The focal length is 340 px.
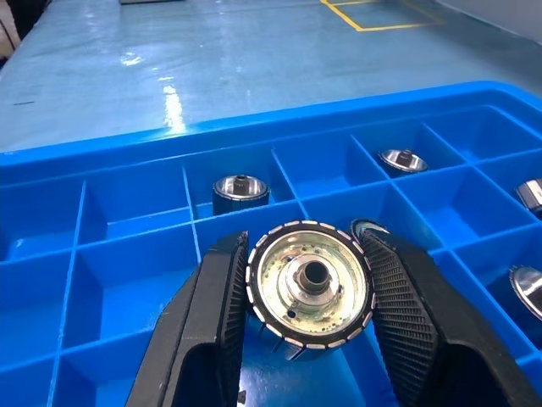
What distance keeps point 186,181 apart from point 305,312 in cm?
11.4

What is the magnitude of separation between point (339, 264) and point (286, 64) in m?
0.383

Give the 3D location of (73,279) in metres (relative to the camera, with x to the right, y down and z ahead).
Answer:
(-0.080, 0.032, 0.137)

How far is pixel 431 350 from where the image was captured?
6.1cm

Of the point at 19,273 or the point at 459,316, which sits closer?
the point at 459,316

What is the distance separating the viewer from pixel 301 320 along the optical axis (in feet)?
0.265

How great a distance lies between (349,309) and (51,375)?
4.30 inches

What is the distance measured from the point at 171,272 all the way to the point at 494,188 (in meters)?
0.181

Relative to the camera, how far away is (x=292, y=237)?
0.092m

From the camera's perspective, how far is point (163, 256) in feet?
0.534

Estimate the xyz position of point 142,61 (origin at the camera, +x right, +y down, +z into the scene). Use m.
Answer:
(-0.158, -0.182, 0.425)

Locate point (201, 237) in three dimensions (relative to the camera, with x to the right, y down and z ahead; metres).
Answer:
(-0.031, 0.017, 0.159)

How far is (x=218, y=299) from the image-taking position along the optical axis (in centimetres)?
6.7

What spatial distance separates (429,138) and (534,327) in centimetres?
12.0

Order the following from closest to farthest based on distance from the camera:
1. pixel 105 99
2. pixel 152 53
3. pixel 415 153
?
1. pixel 415 153
2. pixel 105 99
3. pixel 152 53

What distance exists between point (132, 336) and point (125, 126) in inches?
9.51

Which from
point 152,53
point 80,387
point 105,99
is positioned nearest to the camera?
point 80,387

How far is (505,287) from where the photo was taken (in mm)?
153

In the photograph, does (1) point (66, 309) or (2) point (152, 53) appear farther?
(2) point (152, 53)

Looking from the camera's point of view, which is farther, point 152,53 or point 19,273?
point 152,53

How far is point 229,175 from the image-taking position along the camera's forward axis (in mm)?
193

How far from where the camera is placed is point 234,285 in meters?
0.074

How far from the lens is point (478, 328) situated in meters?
0.060
